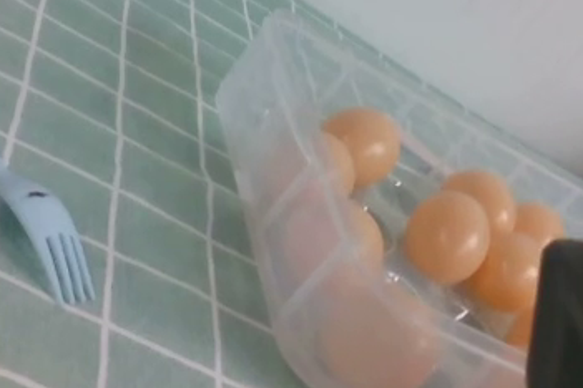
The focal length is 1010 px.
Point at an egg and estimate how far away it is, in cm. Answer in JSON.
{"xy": [449, 234], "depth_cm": 49.5}
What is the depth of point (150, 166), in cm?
42.2
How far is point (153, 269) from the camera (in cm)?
36.5
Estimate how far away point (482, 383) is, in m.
0.375
